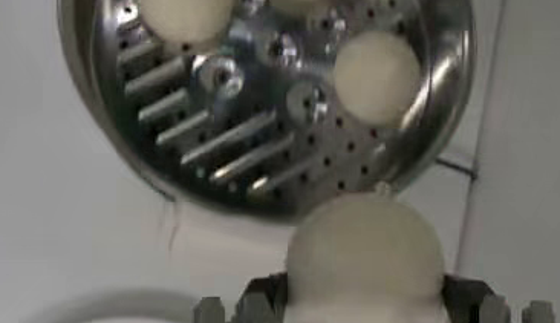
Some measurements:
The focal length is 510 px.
closer one (the spot at pixel (426, 81), the spot at pixel (260, 264)) - the spot at pixel (260, 264)
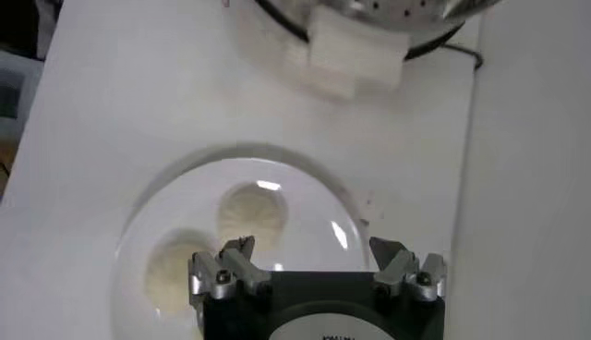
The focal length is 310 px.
closer one (the spot at pixel (126, 131), the spot at pixel (338, 71)) - the spot at pixel (338, 71)
